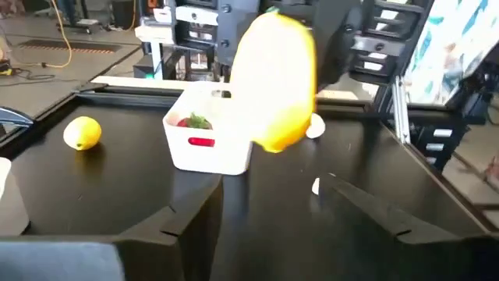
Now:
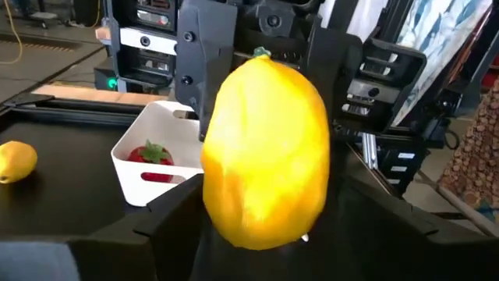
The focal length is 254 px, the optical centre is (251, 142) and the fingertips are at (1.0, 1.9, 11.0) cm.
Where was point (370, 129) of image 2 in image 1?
[384, 82]
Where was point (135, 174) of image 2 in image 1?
[183, 139]
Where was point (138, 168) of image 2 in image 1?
[186, 134]
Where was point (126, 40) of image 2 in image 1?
[180, 16]
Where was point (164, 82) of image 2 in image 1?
[208, 48]
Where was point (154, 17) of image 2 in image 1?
out of view
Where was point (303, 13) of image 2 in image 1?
out of view
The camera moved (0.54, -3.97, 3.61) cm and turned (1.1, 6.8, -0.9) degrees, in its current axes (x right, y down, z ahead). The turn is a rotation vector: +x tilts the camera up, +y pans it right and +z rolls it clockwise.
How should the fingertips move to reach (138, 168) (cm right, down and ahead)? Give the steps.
Same point in image 1: (186, 134)
Lens distortion: small
With the camera's turn undone = (186, 134) rotated by (-1.1, -6.8, 0.9) degrees = (153, 137)
Parallax in y = 137 − 168 = -31 px
Pixels from centre = 137 − 142 = -5 px
Depth = (focal length × move down − pixels from centre × move ahead) ÷ parallax = (254 × (-3.97) − (-5) × 3.61) ÷ (-31) = (-1008.38 − (-18.05)) ÷ (-31) = -990.33 ÷ (-31) = 31.9 cm
Right of the camera = (x − centre x) × depth ÷ focal length = (138 − 251) × 31.9 ÷ 254 = -14.2 cm
Down from the camera = (y − centre y) × depth ÷ focal length = (168 − 142) × 31.9 ÷ 254 = 3.3 cm
From the fingertips = (right, down, depth) − fingertips = (-14.2, 3.3, 31.9) − (1.0, 1.9, 11.0) = (-15.2, 1.4, 20.9) cm
Between the fingers? no
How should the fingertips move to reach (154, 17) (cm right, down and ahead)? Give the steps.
Same point in image 1: out of view, so can't triangulate
Estimated depth ≈ 14.3 cm
Right of the camera = (x − centre x) × depth ÷ focal length = (154 − 251) × 14.3 ÷ 254 = -5.5 cm
Down from the camera = (y − centre y) × depth ÷ focal length = (17 − 142) × 14.3 ÷ 254 = -7.0 cm
From the fingertips = (right, down, depth) − fingertips = (-5.5, -7.0, 14.3) − (1.0, 1.9, 11.0) = (-6.5, -8.9, 3.3) cm
Between the fingers? no
